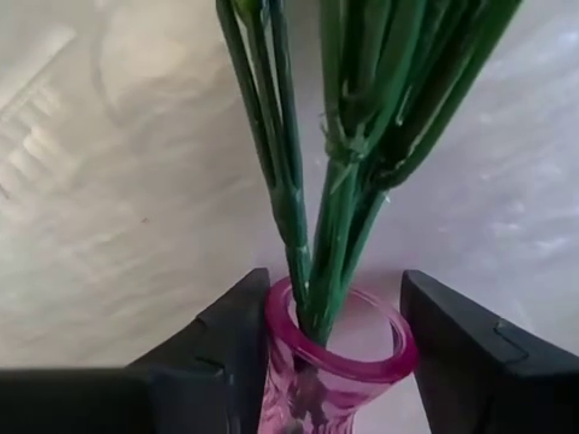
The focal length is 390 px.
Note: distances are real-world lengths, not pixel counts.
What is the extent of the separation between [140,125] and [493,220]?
9.7 cm

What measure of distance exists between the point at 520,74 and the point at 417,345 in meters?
0.068

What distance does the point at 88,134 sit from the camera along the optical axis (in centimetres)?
10.1

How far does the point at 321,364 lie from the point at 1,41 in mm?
104

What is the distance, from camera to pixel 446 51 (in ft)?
0.236

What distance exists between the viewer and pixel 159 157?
0.103 meters

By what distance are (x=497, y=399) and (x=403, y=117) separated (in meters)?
0.053

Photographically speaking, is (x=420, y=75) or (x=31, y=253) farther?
(x=31, y=253)

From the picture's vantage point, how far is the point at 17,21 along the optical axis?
0.089m

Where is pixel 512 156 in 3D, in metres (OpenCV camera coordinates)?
(0.056, -0.015, 0.096)

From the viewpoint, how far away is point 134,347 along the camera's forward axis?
0.449 ft

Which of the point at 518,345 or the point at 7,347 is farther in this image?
the point at 7,347

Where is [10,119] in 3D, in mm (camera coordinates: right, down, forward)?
(-71, -25, 100)

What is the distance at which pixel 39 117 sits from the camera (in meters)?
0.100

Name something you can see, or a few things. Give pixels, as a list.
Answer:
- pink vase (332,350)

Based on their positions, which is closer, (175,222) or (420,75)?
(420,75)

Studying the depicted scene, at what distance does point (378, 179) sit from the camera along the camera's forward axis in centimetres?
8.3

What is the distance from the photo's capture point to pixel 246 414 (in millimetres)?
64
